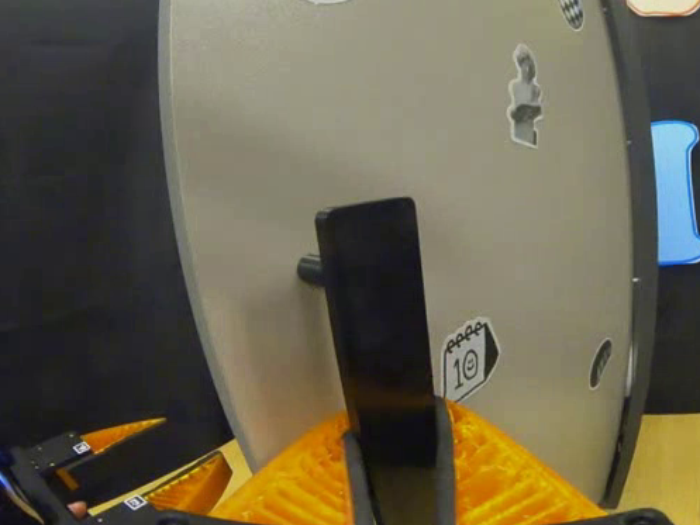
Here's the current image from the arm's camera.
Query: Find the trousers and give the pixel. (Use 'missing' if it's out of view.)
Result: missing
